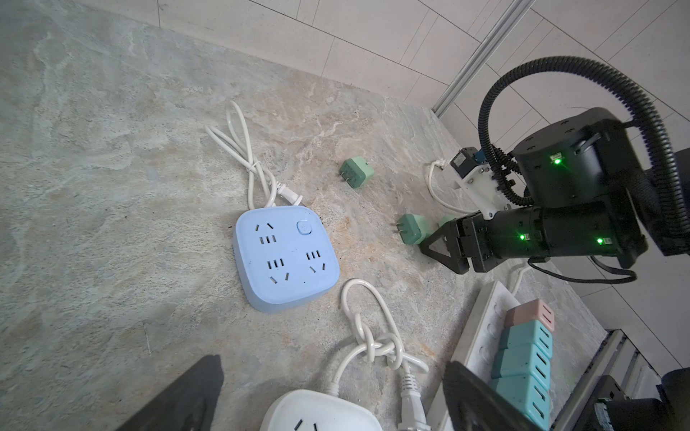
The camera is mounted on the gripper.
For someone facing the camera, would it be right to tell them the blue cube socket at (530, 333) is on their left compared to the blue USB block at (288, 268)?
=> yes
Which of the blue USB block at (288, 268) or the white power strip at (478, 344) does not have the other one to its right, from the camera's view?
=> the white power strip
